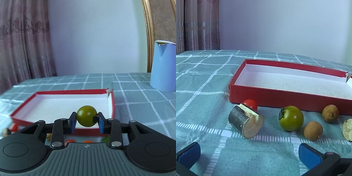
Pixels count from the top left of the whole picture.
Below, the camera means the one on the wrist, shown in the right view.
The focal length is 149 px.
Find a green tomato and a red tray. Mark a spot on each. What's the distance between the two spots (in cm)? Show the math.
Green tomato: pixel (291, 118), depth ≈ 18.8 cm
Red tray: pixel (294, 99), depth ≈ 23.2 cm
Offset across the image ≈ 3.1 cm
Depth offset = 23.2 − 18.8 = 4.4 cm
Total distance = √(offset across the image² + depth offset²) = √(3.1² + 4.4²) = 5.4 cm
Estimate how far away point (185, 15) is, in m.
0.846
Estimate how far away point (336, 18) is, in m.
0.854
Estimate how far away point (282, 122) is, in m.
0.192
